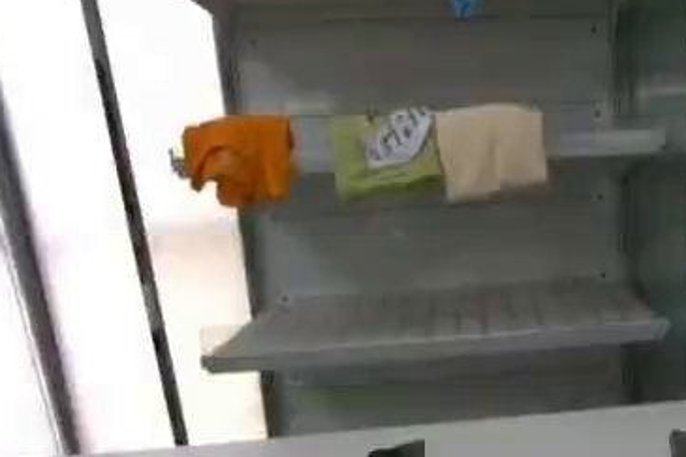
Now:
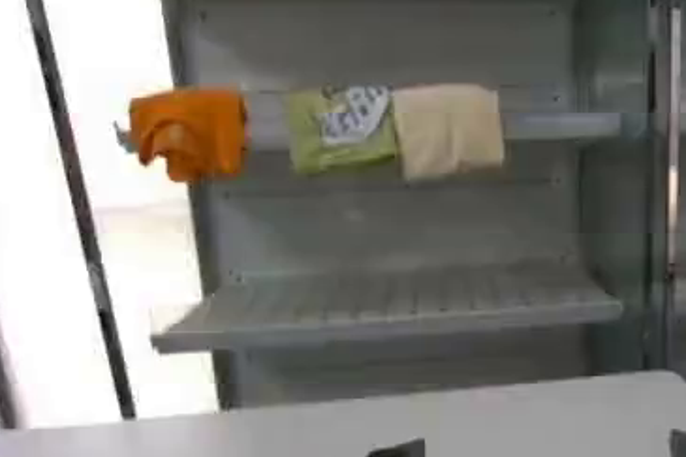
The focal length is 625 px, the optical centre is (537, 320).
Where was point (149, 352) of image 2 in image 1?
[199, 372]
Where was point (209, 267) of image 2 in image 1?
[257, 289]
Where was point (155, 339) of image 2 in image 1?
[205, 359]
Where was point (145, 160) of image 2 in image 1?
[197, 185]
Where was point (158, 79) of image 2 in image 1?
[211, 107]
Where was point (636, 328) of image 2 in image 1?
[682, 347]
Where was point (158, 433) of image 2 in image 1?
[205, 455]
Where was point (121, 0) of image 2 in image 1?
[177, 31]
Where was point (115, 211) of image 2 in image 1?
[169, 233]
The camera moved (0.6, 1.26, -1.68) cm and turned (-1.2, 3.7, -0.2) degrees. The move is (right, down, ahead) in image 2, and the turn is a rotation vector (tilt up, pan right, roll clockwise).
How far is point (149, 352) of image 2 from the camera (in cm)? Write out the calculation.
Match in image 1: (199, 372)
Lens distortion: small
With the camera's turn undone = (199, 372) rotated by (1.2, -3.7, 0.2) degrees = (145, 359)
Disparity in y = 359 - 352 = 7 px, too small to triangulate
Depth by eye ≈ 173.0 cm
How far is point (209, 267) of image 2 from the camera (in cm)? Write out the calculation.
Match in image 1: (257, 289)
Lens distortion: small
With the camera's turn undone = (257, 289) rotated by (1.2, -3.7, 0.2) degrees = (207, 274)
Disparity in y = 274 - 267 = 7 px, too small to triangulate
Depth by eye ≈ 148.5 cm
